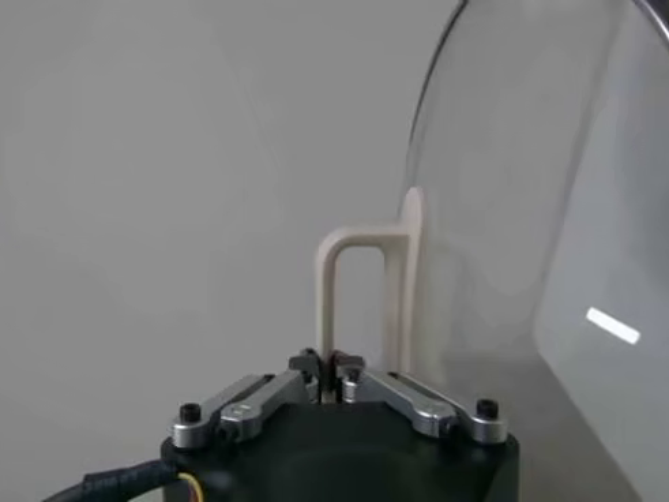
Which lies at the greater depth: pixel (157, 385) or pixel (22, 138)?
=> Pixel (157, 385).
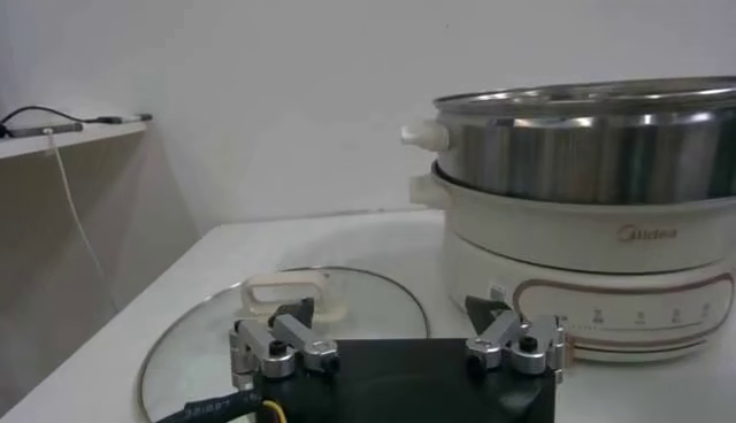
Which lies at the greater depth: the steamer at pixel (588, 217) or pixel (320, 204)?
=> Pixel (320, 204).
